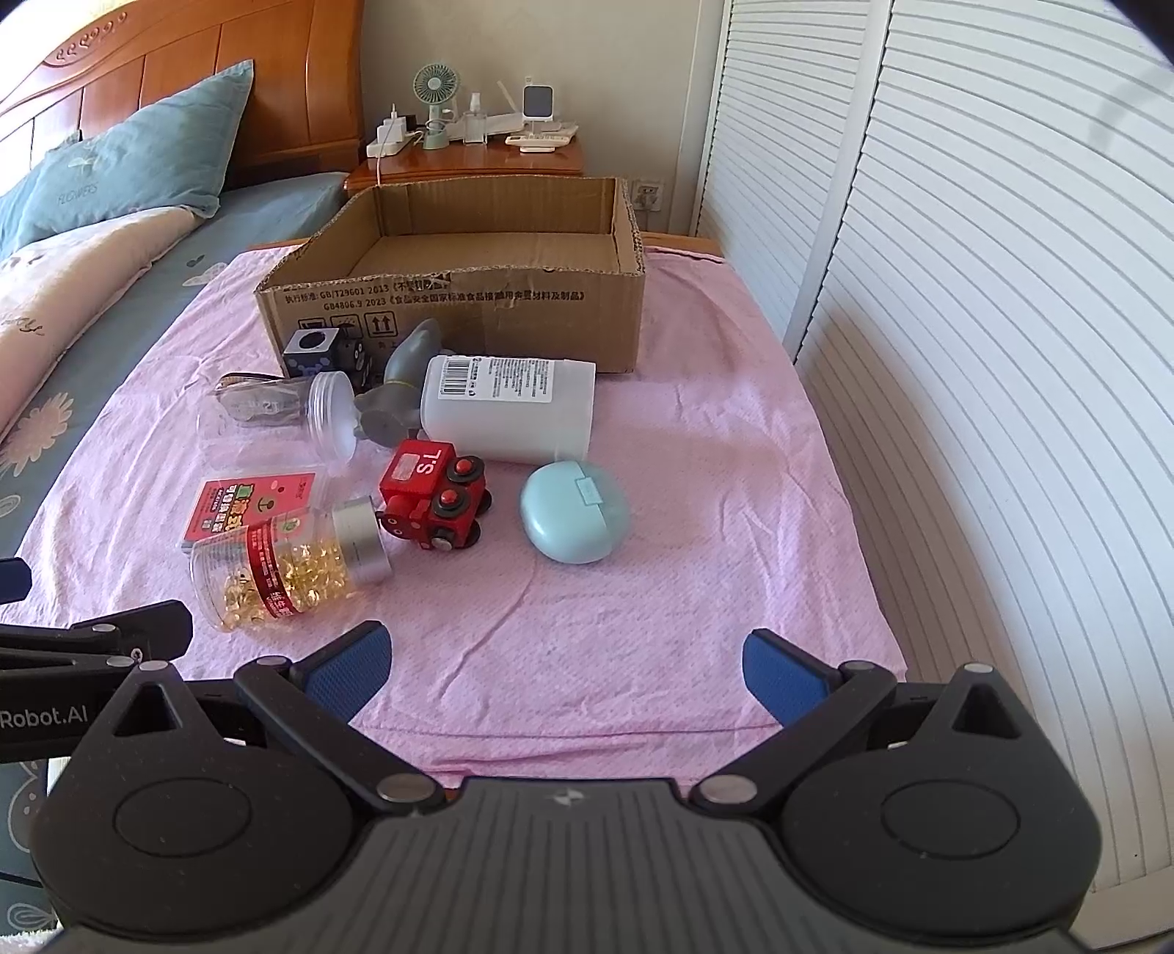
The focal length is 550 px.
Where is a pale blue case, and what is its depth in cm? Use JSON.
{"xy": [573, 514], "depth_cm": 25.4}
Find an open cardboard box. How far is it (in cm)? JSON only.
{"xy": [469, 315], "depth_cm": 31.4}
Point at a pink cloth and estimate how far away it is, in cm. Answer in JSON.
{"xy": [660, 456], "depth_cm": 31.2}
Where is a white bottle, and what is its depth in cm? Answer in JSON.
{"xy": [507, 410], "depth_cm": 25.3}
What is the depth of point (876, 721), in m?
0.074
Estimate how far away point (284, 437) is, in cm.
31.3
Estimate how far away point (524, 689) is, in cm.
21.8
